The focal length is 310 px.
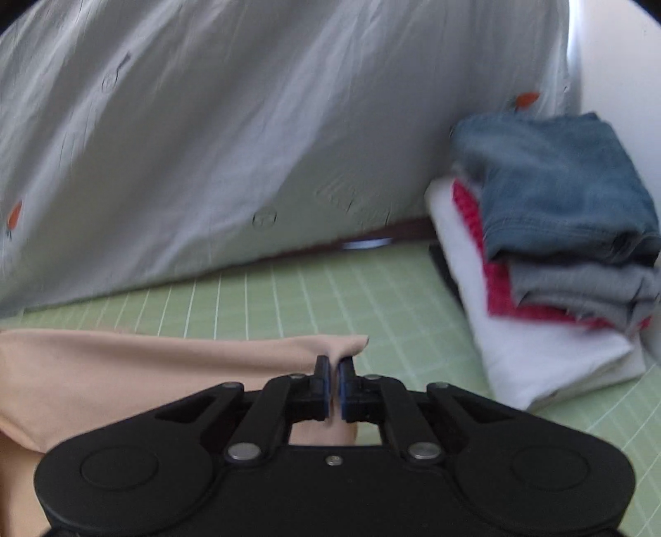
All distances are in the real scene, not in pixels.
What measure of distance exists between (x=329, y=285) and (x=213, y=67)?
311 millimetres

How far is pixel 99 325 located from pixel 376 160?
43.6cm

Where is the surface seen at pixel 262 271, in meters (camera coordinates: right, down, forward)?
(-0.108, -0.020, 0.430)

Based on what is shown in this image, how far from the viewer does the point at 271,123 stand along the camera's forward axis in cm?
31.1

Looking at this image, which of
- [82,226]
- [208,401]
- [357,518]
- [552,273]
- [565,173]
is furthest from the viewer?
[82,226]

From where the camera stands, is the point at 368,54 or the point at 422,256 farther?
the point at 422,256

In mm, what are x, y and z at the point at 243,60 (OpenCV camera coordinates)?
(-106, -254, 266)

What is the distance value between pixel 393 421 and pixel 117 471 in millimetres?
62

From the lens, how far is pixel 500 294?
25.0 centimetres

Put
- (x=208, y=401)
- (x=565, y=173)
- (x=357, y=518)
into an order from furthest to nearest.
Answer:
(x=565, y=173) → (x=208, y=401) → (x=357, y=518)

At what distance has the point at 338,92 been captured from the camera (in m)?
0.291

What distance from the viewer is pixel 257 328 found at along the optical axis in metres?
0.338

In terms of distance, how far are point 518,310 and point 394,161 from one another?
9.57 inches

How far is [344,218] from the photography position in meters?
0.404

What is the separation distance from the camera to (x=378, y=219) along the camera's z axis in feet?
1.424

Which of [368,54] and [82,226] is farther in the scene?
[82,226]

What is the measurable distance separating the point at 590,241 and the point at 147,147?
47.8cm

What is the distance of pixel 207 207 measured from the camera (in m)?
0.352

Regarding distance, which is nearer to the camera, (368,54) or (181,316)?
(368,54)

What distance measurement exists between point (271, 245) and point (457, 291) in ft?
0.806

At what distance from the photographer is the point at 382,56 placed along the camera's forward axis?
0.271 metres

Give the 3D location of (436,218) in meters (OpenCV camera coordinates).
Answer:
(0.132, -0.090, 0.393)

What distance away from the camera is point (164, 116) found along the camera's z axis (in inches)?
10.97
